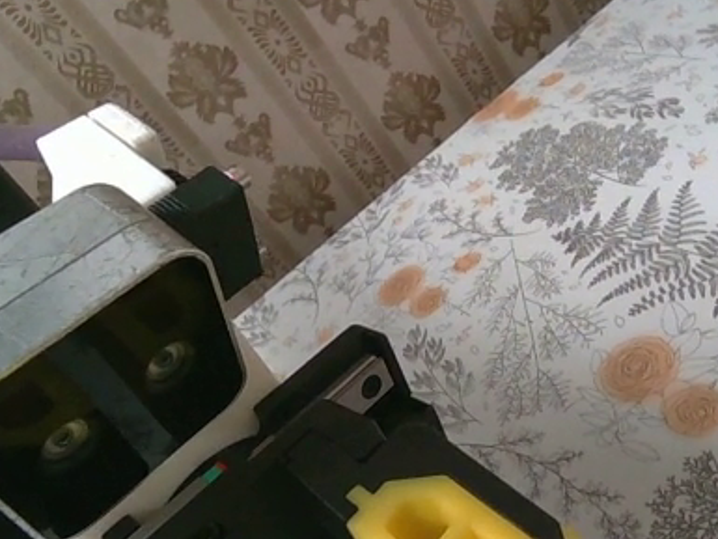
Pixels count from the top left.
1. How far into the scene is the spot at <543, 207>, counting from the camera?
0.492 meters
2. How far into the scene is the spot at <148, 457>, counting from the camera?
0.122 meters
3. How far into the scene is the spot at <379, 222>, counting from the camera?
0.622 meters
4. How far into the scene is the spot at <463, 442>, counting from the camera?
0.379 meters
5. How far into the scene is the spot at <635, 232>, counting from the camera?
0.418 meters
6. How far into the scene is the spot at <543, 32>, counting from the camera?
0.739 meters
